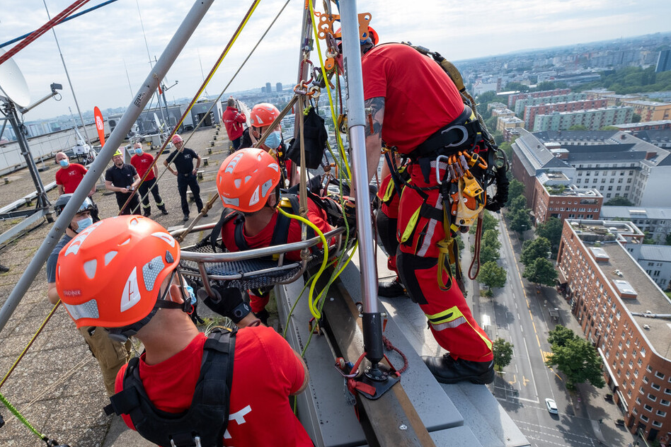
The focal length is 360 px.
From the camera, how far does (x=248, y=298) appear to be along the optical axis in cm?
333

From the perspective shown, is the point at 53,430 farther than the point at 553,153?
No

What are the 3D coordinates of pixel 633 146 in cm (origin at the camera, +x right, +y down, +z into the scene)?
(5529, -1427, 6774)

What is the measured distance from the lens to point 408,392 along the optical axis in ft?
7.89

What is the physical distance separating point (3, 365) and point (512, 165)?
85402 millimetres

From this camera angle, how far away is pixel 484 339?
9.05ft

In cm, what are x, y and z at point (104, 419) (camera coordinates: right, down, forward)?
(-199, 168, 311)

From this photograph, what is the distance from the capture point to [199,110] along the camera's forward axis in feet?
71.2

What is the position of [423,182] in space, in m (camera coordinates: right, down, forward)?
(0.66, -0.31, 2.74)

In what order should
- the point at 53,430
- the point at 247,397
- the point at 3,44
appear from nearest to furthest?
the point at 247,397, the point at 3,44, the point at 53,430

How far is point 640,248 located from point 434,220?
2096 inches

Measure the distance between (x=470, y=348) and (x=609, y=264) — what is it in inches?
1644

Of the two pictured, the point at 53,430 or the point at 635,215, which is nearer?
the point at 53,430

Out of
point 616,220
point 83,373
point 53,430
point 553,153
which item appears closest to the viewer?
point 53,430

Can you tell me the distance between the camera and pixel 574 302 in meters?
40.0

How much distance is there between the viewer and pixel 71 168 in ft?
24.7

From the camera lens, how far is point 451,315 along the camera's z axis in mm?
2672

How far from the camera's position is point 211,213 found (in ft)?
23.4

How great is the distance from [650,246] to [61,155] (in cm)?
5676

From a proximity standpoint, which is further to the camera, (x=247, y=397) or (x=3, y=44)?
(x=3, y=44)

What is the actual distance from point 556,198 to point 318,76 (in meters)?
56.6

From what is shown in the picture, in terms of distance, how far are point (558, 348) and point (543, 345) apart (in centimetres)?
541

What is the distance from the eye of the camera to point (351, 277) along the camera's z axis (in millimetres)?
3670
